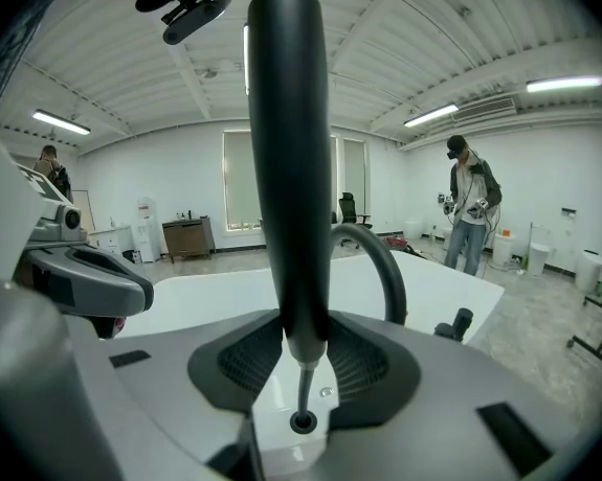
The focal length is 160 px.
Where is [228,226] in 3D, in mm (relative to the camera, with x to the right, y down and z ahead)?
(-1559, -295, 3227)

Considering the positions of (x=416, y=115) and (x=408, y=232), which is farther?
(x=408, y=232)

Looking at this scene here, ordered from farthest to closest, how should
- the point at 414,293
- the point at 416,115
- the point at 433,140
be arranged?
the point at 433,140, the point at 416,115, the point at 414,293

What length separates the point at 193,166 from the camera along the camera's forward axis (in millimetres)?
2693

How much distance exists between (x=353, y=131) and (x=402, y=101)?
1545 mm

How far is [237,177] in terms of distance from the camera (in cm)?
304.8

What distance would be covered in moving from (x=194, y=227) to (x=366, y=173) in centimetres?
416.7

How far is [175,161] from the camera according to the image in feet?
8.352

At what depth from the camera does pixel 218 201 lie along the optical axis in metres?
3.005

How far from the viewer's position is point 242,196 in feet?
10.415

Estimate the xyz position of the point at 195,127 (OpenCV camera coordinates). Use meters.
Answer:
(-2.252, -2.368, 2.504)

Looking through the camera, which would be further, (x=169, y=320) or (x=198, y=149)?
(x=198, y=149)

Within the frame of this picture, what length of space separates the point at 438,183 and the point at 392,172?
1.284m

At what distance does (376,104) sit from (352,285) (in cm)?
351.9

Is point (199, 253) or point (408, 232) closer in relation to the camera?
point (199, 253)

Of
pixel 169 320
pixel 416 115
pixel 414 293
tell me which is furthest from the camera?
pixel 416 115

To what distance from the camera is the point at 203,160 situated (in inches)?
107.63

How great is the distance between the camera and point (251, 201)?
10.697 ft

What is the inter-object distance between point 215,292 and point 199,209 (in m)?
2.845

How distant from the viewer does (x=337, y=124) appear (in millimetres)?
2999

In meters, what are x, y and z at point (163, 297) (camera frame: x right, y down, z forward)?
(-0.694, 0.297, 0.635)

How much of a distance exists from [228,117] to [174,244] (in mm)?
2635

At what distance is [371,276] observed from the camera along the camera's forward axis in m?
0.988
